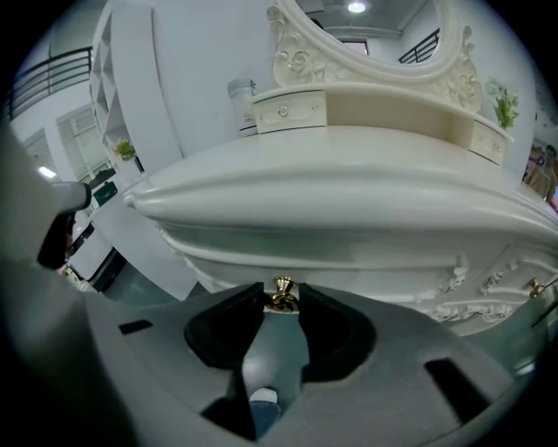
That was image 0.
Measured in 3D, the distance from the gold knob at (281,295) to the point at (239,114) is 46.6 cm.
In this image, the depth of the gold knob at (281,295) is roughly 9.6 cm.
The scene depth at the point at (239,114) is 33.0 cm.
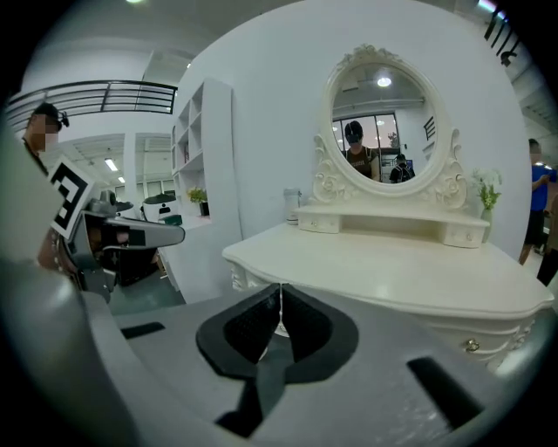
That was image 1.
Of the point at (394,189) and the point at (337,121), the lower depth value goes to the point at (394,189).
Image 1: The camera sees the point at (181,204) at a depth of 131.7 cm.
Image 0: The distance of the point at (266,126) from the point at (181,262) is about 86.1 cm.
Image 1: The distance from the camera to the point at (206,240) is 81.8 cm.
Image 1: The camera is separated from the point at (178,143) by 108.1 cm.
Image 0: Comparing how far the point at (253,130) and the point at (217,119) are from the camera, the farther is the point at (217,119).
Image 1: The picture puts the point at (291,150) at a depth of 65.7 cm.
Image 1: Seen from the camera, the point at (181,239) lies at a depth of 15.5 cm.
